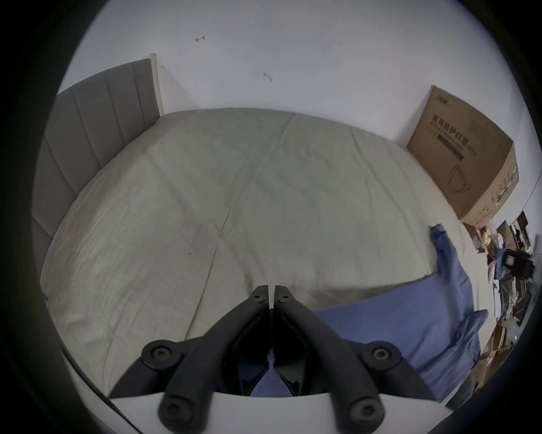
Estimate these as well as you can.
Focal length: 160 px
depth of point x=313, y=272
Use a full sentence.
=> Relative to the camera, point x=313, y=272 sits at a depth of 214 mm.
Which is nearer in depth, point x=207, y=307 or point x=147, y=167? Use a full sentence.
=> Comparing point x=207, y=307 with point x=147, y=167, the nearer to the camera is point x=207, y=307.
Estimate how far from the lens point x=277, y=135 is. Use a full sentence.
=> In this image, the depth of point x=277, y=135 is roughly 464 mm.
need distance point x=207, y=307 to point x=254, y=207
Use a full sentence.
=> A straight line from point x=207, y=307 to point x=254, y=207 would be 175 mm long.
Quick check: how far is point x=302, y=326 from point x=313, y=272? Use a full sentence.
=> From point x=302, y=326 to point x=313, y=272 it is 159 mm.
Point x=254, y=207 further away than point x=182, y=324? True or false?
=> true
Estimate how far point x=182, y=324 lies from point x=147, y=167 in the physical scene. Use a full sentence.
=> The vector from point x=147, y=167 to point x=182, y=324 has a length of 385 mm.
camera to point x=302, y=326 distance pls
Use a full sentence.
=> The z-distance from the camera to point x=302, y=326 is 63 mm.
